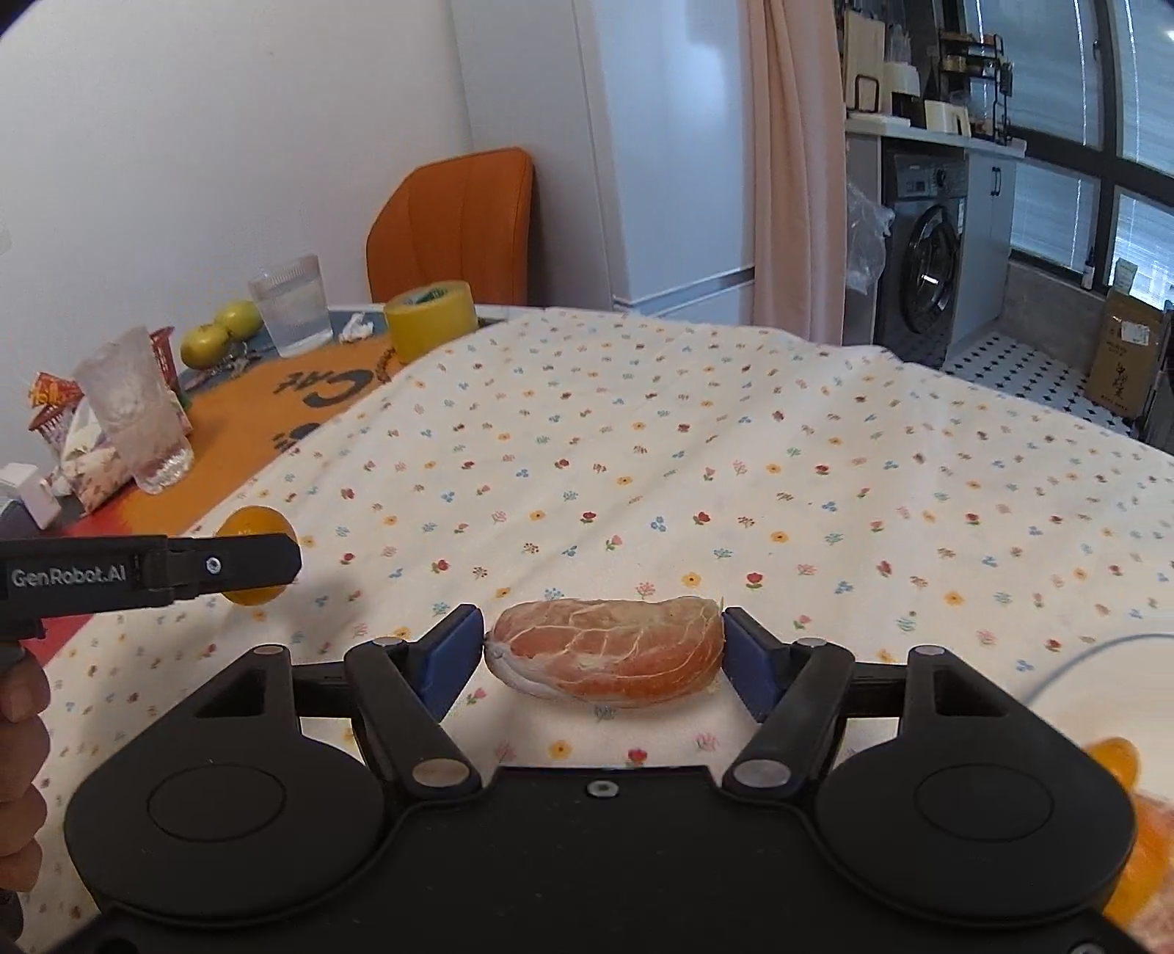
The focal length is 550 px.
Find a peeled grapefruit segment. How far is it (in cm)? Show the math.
Position in the image: (610, 650)
Edges: (486, 655), (723, 651)
Apparent size = √((723 − 486)² + (655 − 651)²) = 237 px
True size ≈ 5.6 cm
Depth = focal length × true size ÷ apparent size = 550 × 5.6 ÷ 237 = 13.0 cm
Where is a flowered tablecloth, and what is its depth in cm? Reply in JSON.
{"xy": [661, 456], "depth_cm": 29.1}
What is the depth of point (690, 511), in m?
0.253
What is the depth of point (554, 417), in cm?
33.7
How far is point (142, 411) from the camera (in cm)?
31.5
